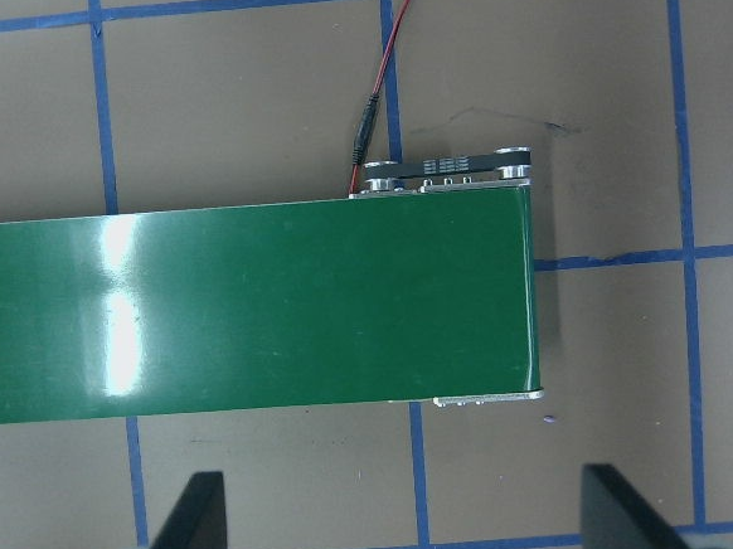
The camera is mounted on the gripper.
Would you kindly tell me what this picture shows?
It shows a long, glossy green belt with a small black drive belt and a red cable at its side, lying on a greyish floor with a grid of blue lines, with dark gripper tips at the bottom edge.

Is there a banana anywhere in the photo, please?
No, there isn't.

Does the point at x=181, y=273 appear deeper in the image than the point at x=581, y=387? Return JSON.
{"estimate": false}

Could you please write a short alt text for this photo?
A green conveyor-like surface seen from above on a grey floor marked with blue lines.

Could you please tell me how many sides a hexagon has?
A hexagon has six sides.

